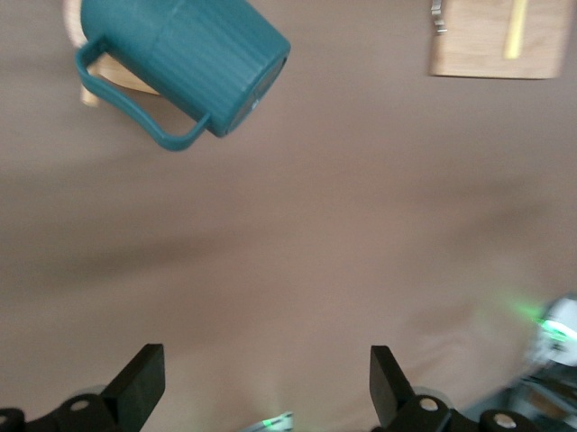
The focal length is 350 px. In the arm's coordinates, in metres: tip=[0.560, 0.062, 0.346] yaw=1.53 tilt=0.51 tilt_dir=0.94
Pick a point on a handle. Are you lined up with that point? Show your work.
Handle: pixel (175, 143)
Going straight down, the gripper lands at: (170, 182)
Gap right in the picture ≈ -0.013 m
Gap up in the picture ≈ 0.080 m
Picture right, in the arm's axes = (cos(yaw), sin(yaw)) = (cos(1.53), sin(1.53)) = (0.041, 0.999)
Picture up, in the arm's axes = (-sin(yaw), cos(yaw)) = (-0.999, 0.041)
Move = gap right × picture right + gap up × picture up = -0.013 × (0.041, 0.999) + 0.080 × (-0.999, 0.041) = (-0.080, -0.010) m
Target = tip + move = (0.560, 0.062) + (-0.080, -0.010) = (0.480, 0.052) m
Length of the move = √((-0.080)² + (-0.010)²) = 0.081 m
Lined up (within 0.02 m)? 0.081 ≥ 0.02, so no
